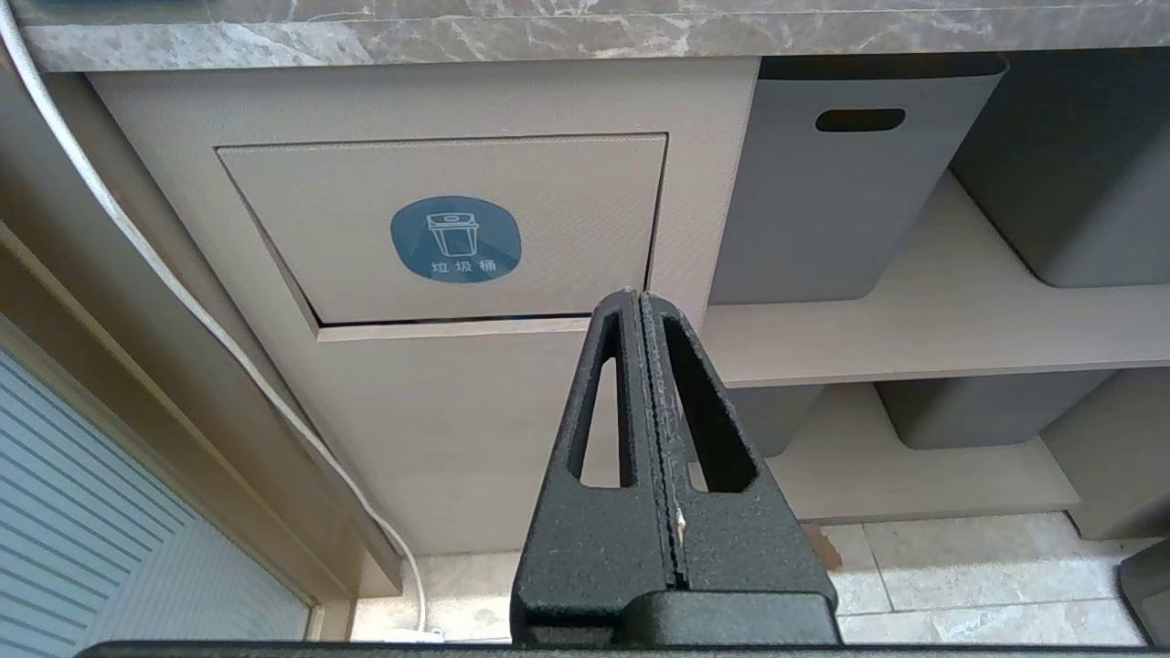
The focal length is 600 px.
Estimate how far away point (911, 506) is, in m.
0.997
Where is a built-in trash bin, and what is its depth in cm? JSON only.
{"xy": [859, 122], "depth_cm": 54.5}
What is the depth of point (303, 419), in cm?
62.3
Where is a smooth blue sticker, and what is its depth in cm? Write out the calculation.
Position in the image: (452, 231)
Edge pixels: (392, 239), (520, 239)
Size in the image = 520 − 392 = 128 px
Physical size ≈ 9.9 cm
Depth = focal length × physical size / size in the image = 600 × 9.9 / 128 = 46.4 cm
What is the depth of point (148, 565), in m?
0.511
